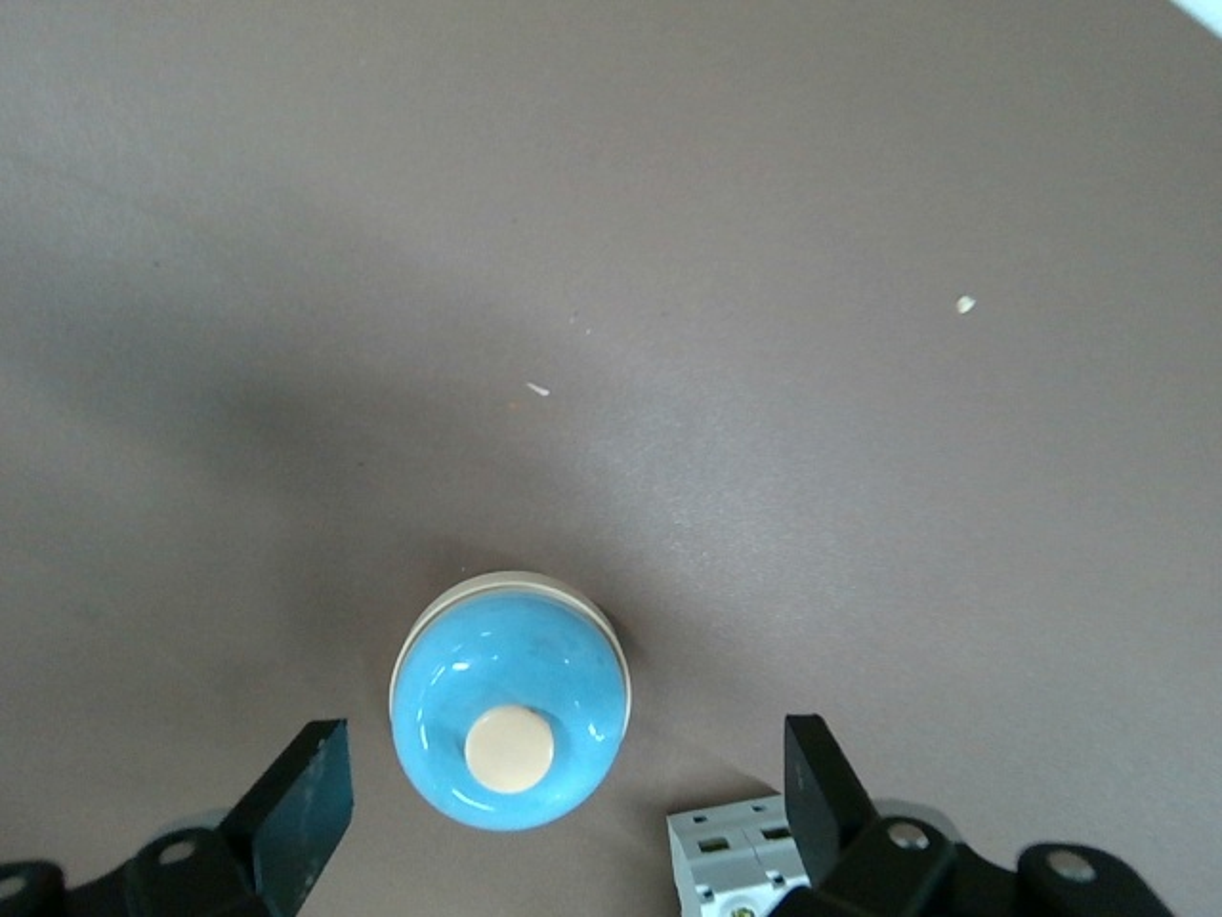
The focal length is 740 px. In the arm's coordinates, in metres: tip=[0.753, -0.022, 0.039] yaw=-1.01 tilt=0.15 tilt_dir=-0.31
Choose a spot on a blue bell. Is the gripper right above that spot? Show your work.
Blue bell: at (510, 698)
Spot straight below the gripper: (565, 720)
Gap right in the image: about -0.013 m
Gap up in the image: about 0.006 m
Image right, in the arm's axes = (cos(yaw), sin(yaw)) = (cos(-1.01), sin(-1.01)) = (0.532, -0.847)
Image up, in the arm's axes = (-sin(yaw), cos(yaw)) = (0.847, 0.532)
Move = gap right * image right + gap up * image up = -0.013 * (0.532, -0.847) + 0.006 * (0.847, 0.532) = (-0.002, 0.014) m
Goal = tip + move = (0.753, -0.022) + (-0.002, 0.014) = (0.751, -0.008) m
Length of the move = sqrt((-0.002)^2 + 0.014^2) = 0.014 m
Lined up (within 0.02 m)? 0.014 < 0.02, so yes
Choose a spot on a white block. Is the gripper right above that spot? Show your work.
White block: at (736, 851)
Spot straight below the gripper: (565, 720)
Gap right in the image: about 0.043 m
Gap up in the image: about -0.040 m
Image right, in the arm's axes = (cos(yaw), sin(yaw)) = (cos(-1.01), sin(-1.01)) = (0.532, -0.847)
Image up, in the arm's axes = (-sin(yaw), cos(yaw)) = (0.847, 0.532)
Move = gap right * image right + gap up * image up = 0.043 * (0.532, -0.847) + (-0.040) * (0.847, 0.532) = (-0.011, -0.058) m
Goal = tip + move = (0.753, -0.022) + (-0.011, -0.058) = (0.742, -0.080) m
Length of the move = sqrt((-0.011)^2 + (-0.058)^2) = 0.059 m
Lined up (within 0.02 m)? 0.059 >= 0.02, so no
